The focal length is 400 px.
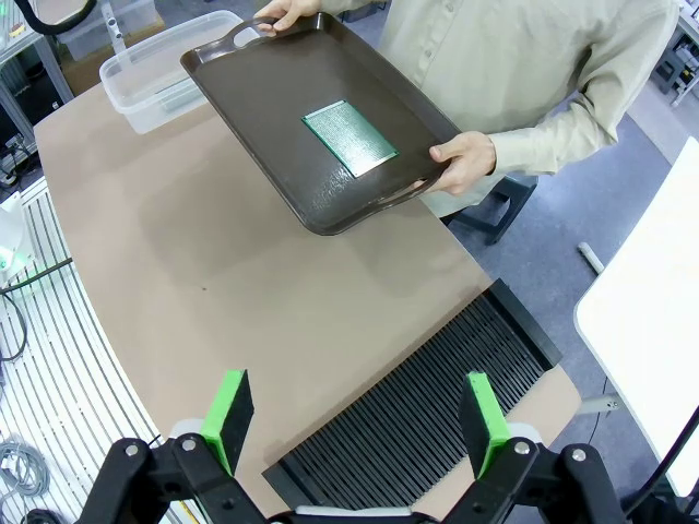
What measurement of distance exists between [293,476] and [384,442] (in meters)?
0.14

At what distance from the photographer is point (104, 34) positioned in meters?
1.32

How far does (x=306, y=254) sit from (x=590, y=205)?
6.437ft

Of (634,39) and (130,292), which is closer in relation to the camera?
(634,39)

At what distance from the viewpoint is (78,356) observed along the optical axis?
2.131 ft

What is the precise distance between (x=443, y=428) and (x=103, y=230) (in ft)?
2.21

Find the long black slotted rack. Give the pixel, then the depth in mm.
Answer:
[436, 409], 567 mm

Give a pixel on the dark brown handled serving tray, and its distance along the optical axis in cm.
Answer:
(262, 87), 54.2 cm

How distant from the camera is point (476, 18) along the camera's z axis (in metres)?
0.49

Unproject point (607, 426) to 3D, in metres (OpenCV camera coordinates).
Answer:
(1.256, 0.748, 1.513)

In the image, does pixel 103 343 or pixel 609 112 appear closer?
pixel 609 112

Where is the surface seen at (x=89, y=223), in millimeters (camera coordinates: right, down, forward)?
(-484, -92, 614)

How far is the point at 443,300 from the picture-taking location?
0.65 m

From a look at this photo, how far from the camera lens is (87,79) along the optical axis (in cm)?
146.8

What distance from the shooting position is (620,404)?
2.403 feet

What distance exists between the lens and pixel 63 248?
70.9cm

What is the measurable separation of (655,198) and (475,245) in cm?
94.1

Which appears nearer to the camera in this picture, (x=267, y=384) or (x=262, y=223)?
(x=267, y=384)

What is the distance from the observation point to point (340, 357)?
1.959 ft
